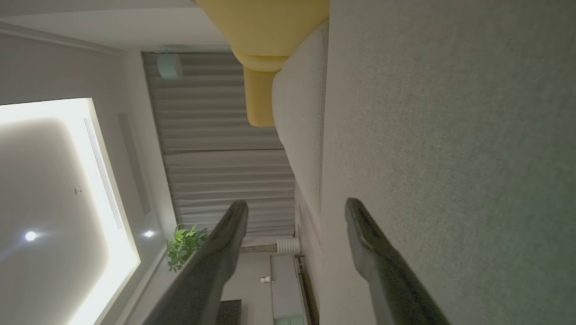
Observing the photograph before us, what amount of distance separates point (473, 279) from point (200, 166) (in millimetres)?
4195

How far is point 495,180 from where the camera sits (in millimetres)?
107

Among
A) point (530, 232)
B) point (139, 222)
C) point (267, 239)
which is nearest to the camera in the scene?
point (530, 232)

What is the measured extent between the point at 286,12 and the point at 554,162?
0.67 m

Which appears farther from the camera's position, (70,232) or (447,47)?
(70,232)

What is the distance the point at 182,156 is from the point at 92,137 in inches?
51.94

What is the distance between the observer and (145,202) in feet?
12.25

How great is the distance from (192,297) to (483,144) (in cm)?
13.7

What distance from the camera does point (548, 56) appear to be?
0.280 ft

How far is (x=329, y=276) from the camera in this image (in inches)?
14.77

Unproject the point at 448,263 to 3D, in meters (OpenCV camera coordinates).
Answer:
(0.095, 0.059, 0.133)

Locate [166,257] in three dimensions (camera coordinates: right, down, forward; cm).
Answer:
(-198.1, 154.1, 382.1)

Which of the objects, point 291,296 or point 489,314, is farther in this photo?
point 291,296

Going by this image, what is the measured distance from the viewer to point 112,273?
287.7 centimetres

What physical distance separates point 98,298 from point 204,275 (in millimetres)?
3605

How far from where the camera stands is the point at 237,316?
8.845 feet

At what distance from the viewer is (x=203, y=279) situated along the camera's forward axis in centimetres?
6.8

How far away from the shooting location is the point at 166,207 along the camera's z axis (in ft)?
13.20

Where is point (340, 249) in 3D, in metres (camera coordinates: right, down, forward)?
(0.070, 0.114, 0.309)

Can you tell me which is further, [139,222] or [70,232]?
[139,222]

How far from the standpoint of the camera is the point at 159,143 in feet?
12.51

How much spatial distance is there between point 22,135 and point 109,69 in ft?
4.92

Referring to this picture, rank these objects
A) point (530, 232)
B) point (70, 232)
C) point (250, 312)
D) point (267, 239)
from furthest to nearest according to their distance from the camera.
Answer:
point (267, 239) > point (250, 312) > point (70, 232) > point (530, 232)
